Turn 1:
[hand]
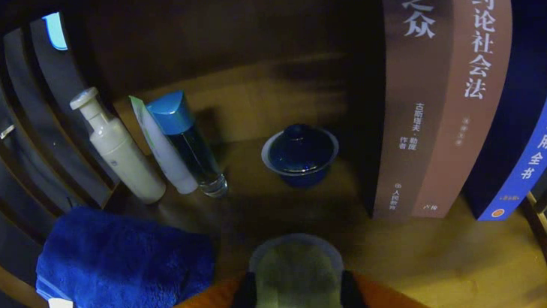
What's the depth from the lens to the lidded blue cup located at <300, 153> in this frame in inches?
Looks like 8.8 in.
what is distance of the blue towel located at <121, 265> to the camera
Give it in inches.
Around 5.8 in.
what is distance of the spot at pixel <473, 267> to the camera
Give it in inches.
Roughly 5.2 in.
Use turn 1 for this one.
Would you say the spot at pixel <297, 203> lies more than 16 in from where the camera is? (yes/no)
no
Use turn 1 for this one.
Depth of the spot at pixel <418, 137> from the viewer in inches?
5.2 in, roughly.
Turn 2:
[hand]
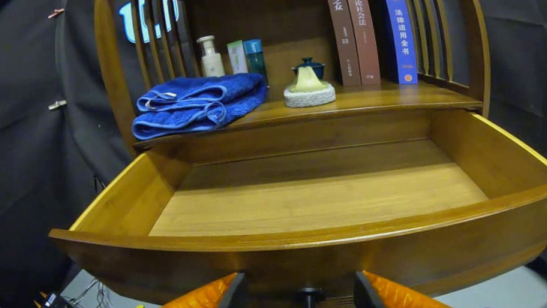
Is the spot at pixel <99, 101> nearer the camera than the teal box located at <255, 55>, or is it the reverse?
Going with the teal box located at <255, 55>.
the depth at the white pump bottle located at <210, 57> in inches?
19.7 in from the camera.
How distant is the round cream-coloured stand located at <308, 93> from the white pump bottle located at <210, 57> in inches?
About 11.9 in, straight-line.
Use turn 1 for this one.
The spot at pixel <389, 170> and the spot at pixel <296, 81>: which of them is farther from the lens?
The spot at pixel <296, 81> sits farther back.
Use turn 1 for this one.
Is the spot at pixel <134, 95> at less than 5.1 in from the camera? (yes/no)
no
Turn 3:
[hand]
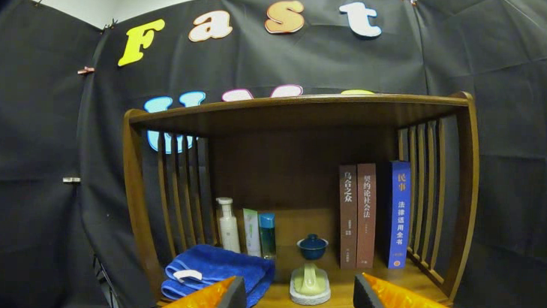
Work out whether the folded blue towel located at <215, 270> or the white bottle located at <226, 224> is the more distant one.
The white bottle, by depth.
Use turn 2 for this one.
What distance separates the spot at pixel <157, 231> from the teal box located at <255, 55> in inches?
Close to 16.8 in.
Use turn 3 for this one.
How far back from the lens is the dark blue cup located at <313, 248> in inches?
That's 20.7 in.
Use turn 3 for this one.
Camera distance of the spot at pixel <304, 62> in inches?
The spot at pixel <304, 62> sits about 45.9 in away.
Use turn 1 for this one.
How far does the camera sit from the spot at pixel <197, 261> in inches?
Around 6.9 in.
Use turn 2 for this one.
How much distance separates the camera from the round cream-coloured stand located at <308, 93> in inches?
I'd say 12.8 in.
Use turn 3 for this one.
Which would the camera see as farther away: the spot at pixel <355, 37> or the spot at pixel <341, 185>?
The spot at pixel <355, 37> is further.
